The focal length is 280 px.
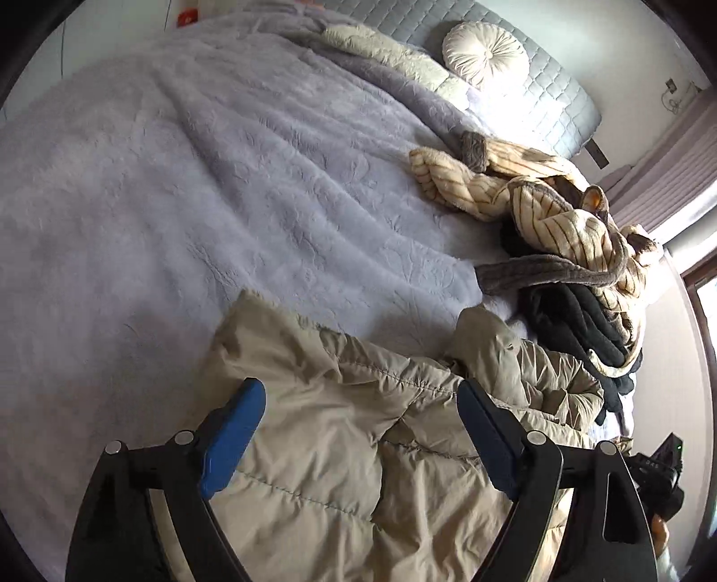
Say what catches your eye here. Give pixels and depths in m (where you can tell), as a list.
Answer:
- round white cushion (484, 54)
- beige puffer jacket (349, 470): 0.140 m
- grey headboard (560, 90)
- lilac plush bedspread (223, 179): 0.238 m
- cream striped fleece robe (560, 215): 0.281 m

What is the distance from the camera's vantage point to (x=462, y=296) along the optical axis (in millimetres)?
305

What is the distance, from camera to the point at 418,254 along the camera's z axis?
30.1 cm

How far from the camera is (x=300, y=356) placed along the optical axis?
0.14 metres

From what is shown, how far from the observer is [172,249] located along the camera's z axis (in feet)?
0.63

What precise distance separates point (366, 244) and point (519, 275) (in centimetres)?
19.9

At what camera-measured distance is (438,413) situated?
0.16 metres

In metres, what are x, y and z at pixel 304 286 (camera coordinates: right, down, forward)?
(-0.047, -0.014, 0.229)

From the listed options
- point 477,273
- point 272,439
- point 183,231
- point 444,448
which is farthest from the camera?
point 477,273

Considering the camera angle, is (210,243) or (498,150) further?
(498,150)

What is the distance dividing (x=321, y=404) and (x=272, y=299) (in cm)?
10.0

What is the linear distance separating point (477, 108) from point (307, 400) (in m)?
1.02

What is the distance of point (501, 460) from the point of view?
6.5 cm

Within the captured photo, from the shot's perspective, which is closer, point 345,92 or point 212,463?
point 212,463

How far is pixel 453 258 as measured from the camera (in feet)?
1.06

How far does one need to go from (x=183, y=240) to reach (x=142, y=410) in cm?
14.5

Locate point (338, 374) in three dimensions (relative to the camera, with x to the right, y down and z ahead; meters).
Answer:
(-0.012, 0.040, 0.152)

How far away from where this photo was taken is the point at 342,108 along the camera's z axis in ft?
1.36
